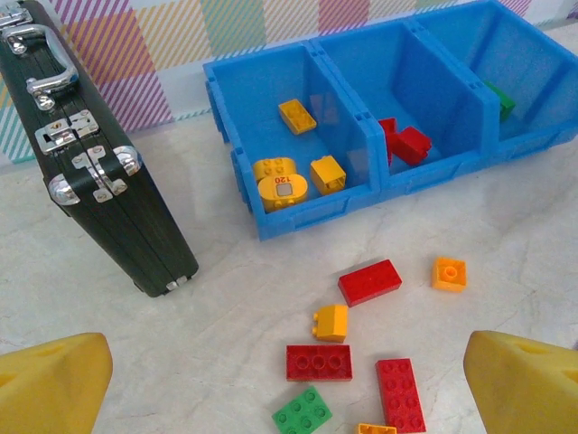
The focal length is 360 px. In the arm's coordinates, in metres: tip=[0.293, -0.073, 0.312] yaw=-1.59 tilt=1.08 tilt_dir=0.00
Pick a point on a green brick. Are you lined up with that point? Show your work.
Green brick: at (305, 413)
Going straight down, the gripper lands: below the image
Error right in the image ≈ 0.011 m
Error up in the image ≈ 0.018 m
Image right, in the arm's axes = (cos(yaw), sin(yaw)) = (cos(-1.59), sin(-1.59)) = (-0.019, -1.000)
Image up, in the arm's axes = (-sin(yaw), cos(yaw)) = (1.000, -0.019)
Move = error right × image right + error up × image up = 0.011 × (-0.019, -1.000) + 0.018 × (1.000, -0.019) = (0.018, -0.011) m
Goal = tip + move = (0.293, -0.073) + (0.018, -0.011) = (0.311, -0.084) m
Distance to move = √(0.018² + (-0.011)²) = 0.021 m
Lined up (within 0.02 m)? 0.021 ≥ 0.02, so no
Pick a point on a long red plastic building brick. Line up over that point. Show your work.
Long red plastic building brick: at (400, 400)
Going straight down, the gripper lands: below the image
Error right in the image ≈ 0.099 m
Error up in the image ≈ 0.028 m
Image right, in the arm's axes = (cos(yaw), sin(yaw)) = (cos(-1.59), sin(-1.59)) = (-0.019, -1.000)
Image up, in the arm's axes = (-sin(yaw), cos(yaw)) = (1.000, -0.019)
Move = error right × image right + error up × image up = 0.099 × (-0.019, -1.000) + 0.028 × (1.000, -0.019) = (0.026, -0.100) m
Goal = tip + move = (0.293, -0.073) + (0.026, -0.100) = (0.319, -0.173) m
Distance to move = √(0.026² + (-0.100)²) = 0.103 m
Lined up already (within 0.02 m)? 0.103 ≥ 0.02, so no
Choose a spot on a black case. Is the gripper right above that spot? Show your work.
Black case: at (97, 178)
Going straight down, the gripper lands: below the image
Error right in the image ≈ -0.131 m
Error up in the image ≈ 0.137 m
Image right, in the arm's axes = (cos(yaw), sin(yaw)) = (cos(-1.59), sin(-1.59)) = (-0.019, -1.000)
Image up, in the arm's axes = (-sin(yaw), cos(yaw)) = (1.000, -0.019)
Move = error right × image right + error up × image up = -0.131 × (-0.019, -1.000) + 0.137 × (1.000, -0.019) = (0.139, 0.128) m
Goal = tip + move = (0.293, -0.073) + (0.139, 0.128) = (0.432, 0.055) m
Distance to move = √(0.139² + 0.128²) = 0.189 m
Lined up (within 0.02 m)? 0.189 ≥ 0.02, so no
